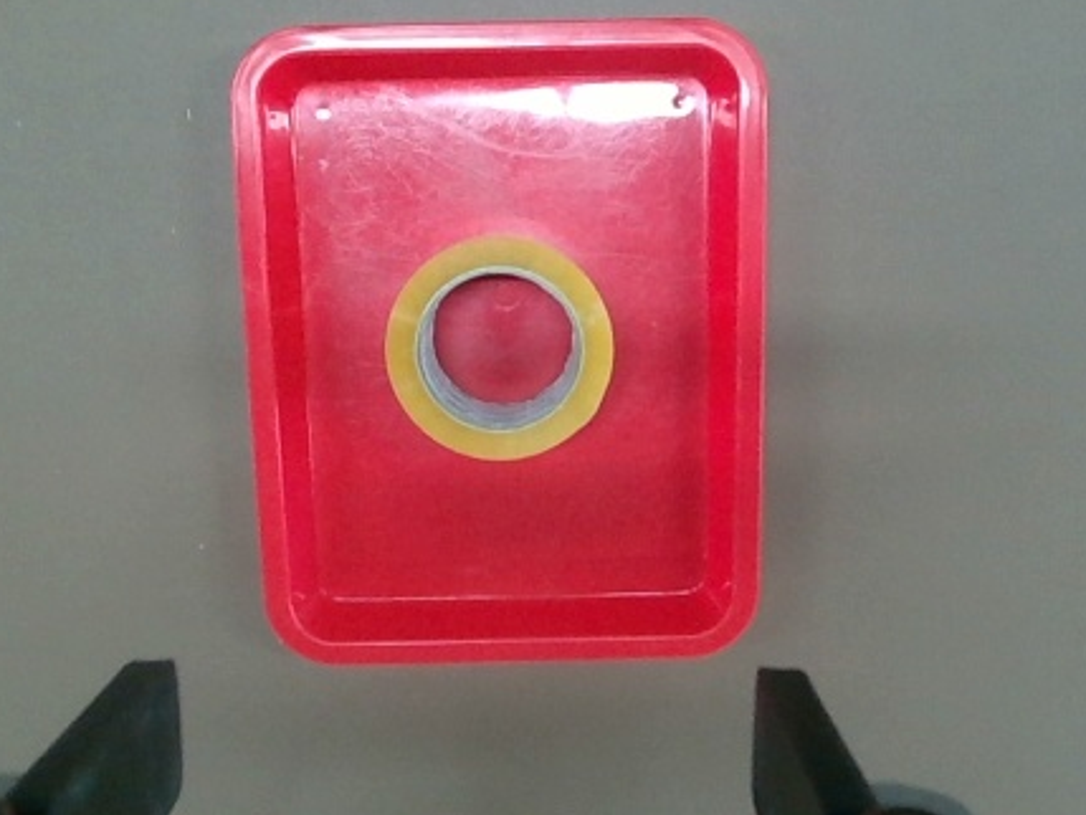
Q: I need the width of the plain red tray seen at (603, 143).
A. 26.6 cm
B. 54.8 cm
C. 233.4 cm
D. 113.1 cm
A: A.
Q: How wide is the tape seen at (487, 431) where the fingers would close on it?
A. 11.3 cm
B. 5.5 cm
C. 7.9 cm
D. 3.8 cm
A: A.
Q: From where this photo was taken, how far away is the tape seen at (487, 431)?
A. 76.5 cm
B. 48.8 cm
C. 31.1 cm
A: B.
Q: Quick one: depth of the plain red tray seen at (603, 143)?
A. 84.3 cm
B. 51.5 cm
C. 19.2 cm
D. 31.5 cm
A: B.
